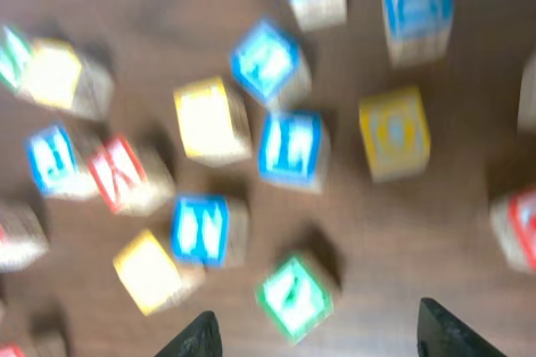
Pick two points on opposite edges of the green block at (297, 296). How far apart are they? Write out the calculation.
Actual span ≈ 3.4 cm
Endpoints: (275, 269), (320, 322)
Span in the image = √((320 - 275)² + (322 - 269)²) = 70 px
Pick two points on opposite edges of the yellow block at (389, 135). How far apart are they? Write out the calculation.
Actual span ≈ 3.1 cm
Endpoints: (363, 141), (428, 127)
Span in the image = √((428 - 363)² + (141 - 127)²) = 66 px
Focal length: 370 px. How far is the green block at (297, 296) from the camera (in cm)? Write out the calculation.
Depth = focal length · actual span / span in the image = 370 · 3.4 / 70 = 18.0 cm
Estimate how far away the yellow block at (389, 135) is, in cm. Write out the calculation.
Depth = focal length · actual span / span in the image = 370 · 3.1 / 66 = 17.4 cm
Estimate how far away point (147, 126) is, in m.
0.244
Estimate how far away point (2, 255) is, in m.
0.233
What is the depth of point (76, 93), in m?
0.230
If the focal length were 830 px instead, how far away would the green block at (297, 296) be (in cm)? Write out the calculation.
Depth = focal length · actual span / span in the image = 830 · 3.4 / 70 = 40.3 cm
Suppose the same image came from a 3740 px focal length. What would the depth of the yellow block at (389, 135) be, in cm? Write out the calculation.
Depth = focal length · actual span / span in the image = 3740 · 3.1 / 66 = 175.7 cm
